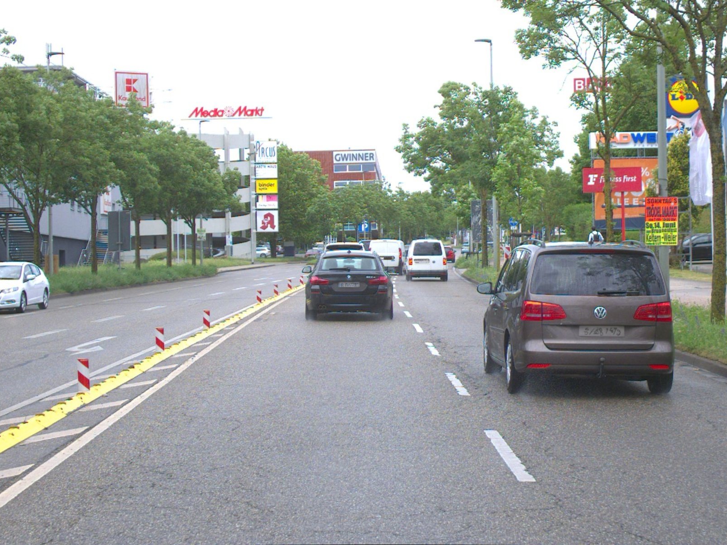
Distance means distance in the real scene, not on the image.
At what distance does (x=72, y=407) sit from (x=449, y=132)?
186 ft

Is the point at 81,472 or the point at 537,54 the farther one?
the point at 537,54

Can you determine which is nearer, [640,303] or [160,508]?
[160,508]

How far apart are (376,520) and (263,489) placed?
146cm

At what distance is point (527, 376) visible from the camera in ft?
50.7

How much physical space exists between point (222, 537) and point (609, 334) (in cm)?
744

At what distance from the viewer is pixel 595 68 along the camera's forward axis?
32.4 m

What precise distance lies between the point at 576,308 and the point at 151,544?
771cm

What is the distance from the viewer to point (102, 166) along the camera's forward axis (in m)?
66.0

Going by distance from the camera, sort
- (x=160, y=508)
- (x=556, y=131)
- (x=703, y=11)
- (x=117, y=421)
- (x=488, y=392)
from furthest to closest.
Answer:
(x=556, y=131)
(x=703, y=11)
(x=488, y=392)
(x=117, y=421)
(x=160, y=508)

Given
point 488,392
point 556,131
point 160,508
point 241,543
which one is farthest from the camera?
point 556,131

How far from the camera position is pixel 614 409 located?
15007 millimetres

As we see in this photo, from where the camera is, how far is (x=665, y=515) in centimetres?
927

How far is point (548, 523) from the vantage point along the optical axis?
29.3ft

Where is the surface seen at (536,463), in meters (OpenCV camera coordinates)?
(1.26, 1.39, 11.36)

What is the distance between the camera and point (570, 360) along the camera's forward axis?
1519 cm

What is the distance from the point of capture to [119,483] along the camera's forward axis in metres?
10.4

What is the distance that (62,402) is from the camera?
52.7 ft

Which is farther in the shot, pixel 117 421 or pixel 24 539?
pixel 117 421

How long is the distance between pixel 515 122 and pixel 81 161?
1740 centimetres

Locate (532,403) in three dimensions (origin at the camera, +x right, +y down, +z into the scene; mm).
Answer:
(1706, 1317, 15733)

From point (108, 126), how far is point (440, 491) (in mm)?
53657

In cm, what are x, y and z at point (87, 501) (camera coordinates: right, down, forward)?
(-172, 142, 973)
